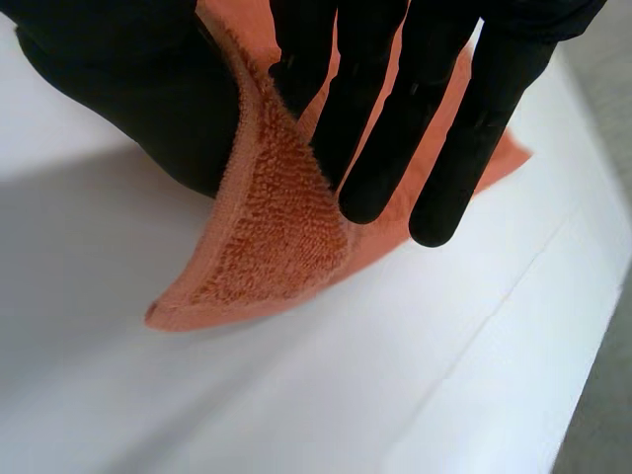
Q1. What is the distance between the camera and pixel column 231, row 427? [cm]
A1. About 17.0 centimeters.

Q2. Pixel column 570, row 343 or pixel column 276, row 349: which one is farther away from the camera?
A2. Pixel column 570, row 343.

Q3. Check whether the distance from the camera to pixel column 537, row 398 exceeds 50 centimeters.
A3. No.

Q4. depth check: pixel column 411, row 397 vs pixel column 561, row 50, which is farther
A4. Pixel column 561, row 50.

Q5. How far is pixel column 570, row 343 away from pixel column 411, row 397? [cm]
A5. About 22.4 centimeters.

